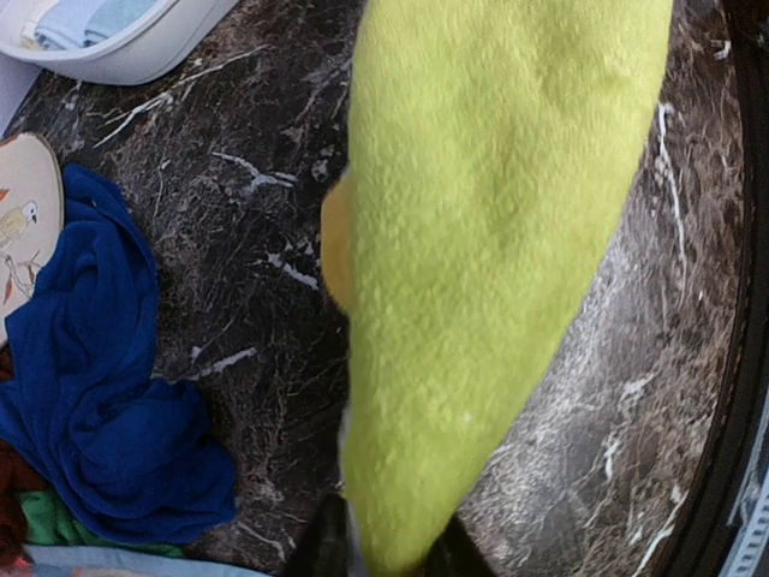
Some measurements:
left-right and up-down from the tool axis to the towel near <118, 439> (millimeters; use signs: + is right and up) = [-151, -72]
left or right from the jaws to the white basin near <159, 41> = left
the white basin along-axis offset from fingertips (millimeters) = 228
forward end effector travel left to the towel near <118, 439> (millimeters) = 81
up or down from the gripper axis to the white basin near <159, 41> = up
